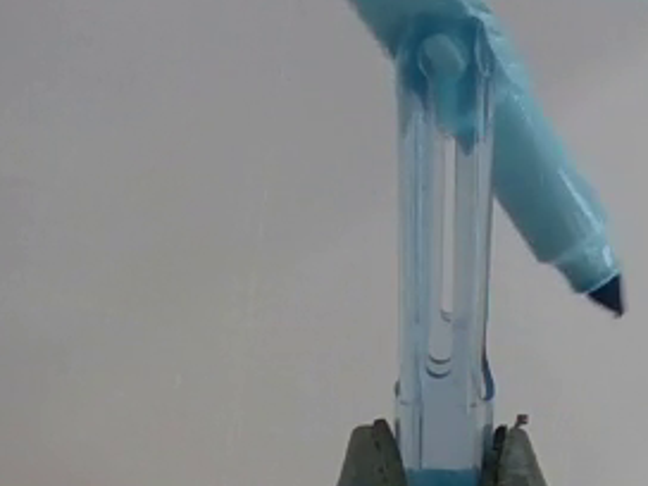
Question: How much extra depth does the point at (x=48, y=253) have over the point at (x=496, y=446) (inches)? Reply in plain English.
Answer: It's 23.0in farther away.

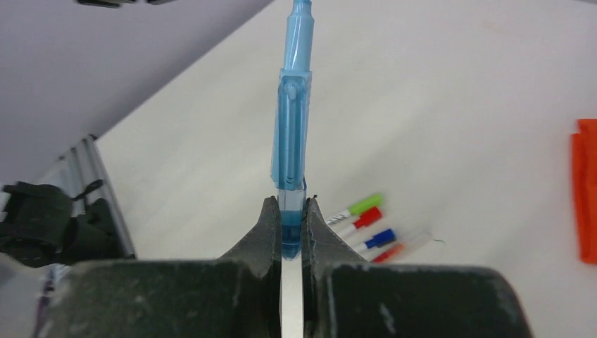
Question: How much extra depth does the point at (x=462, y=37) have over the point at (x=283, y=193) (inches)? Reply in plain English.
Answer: It's 12.8in farther away.

